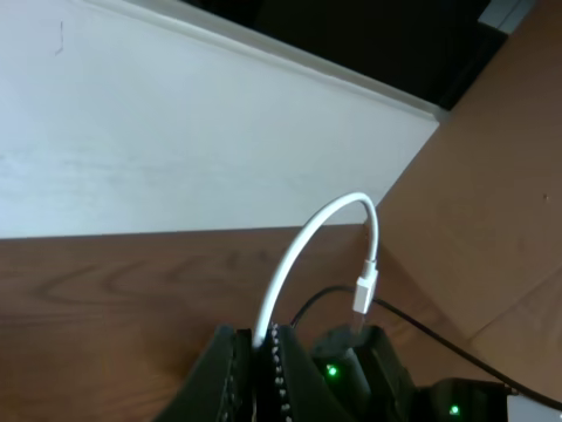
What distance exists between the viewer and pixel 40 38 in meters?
0.382

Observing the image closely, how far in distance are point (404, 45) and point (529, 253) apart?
536 millimetres

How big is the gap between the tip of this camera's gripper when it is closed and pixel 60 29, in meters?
0.435

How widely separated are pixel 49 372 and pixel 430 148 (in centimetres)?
97.0

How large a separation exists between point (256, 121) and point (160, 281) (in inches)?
12.23

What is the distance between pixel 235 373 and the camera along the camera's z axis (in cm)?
7.6

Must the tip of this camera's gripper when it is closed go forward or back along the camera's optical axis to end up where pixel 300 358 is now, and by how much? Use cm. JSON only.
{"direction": "back", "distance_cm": 2.0}

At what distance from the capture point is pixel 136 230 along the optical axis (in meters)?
0.658

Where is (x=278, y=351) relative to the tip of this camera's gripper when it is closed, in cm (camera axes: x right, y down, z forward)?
(0.7, -0.5, -1.6)

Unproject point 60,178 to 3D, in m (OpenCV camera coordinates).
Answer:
(-0.308, -0.045, 0.507)

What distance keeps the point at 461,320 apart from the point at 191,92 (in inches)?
33.51

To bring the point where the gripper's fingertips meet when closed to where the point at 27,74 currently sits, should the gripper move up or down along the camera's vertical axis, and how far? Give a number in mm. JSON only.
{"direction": "up", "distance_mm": 185}

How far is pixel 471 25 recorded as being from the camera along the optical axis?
89.9 centimetres

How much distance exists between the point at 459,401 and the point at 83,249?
1.758 feet

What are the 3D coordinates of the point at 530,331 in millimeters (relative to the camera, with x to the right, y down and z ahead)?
(551, 266, 874)

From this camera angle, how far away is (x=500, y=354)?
91.6cm

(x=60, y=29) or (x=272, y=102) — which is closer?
(x=60, y=29)

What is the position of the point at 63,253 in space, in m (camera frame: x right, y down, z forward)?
(-0.330, 0.065, 0.553)

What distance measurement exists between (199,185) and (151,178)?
9.6cm

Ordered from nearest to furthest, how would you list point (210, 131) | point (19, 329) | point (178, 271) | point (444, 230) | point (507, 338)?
point (19, 329), point (210, 131), point (178, 271), point (507, 338), point (444, 230)

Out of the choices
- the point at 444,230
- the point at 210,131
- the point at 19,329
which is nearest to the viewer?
the point at 19,329

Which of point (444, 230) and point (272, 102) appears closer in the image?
point (272, 102)

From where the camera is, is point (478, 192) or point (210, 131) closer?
point (210, 131)

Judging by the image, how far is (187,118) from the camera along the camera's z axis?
56.0cm

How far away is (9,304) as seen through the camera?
0.456 metres

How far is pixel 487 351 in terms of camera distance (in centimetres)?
93.4

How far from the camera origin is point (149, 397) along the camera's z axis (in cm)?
46.2
